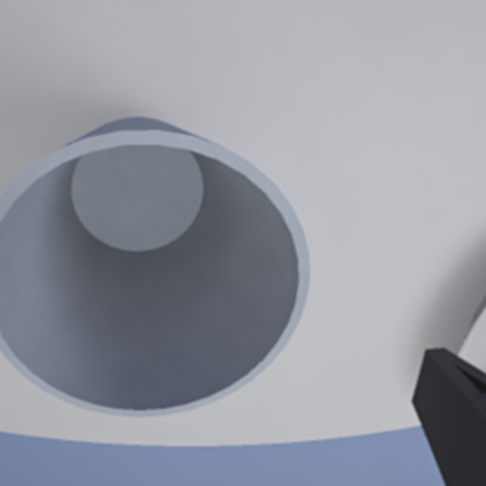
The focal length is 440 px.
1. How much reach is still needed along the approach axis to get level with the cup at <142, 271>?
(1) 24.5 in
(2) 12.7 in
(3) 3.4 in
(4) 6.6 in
(3)
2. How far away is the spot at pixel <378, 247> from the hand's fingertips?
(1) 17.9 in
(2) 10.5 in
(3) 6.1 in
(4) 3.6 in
(3)
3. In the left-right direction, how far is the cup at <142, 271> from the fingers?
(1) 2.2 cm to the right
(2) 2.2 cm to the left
(2)
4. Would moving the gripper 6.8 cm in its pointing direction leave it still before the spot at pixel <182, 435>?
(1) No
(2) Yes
(2)
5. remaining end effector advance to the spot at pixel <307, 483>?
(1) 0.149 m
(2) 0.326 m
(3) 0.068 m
(1)
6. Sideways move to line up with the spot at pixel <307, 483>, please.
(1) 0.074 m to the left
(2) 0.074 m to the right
(2)
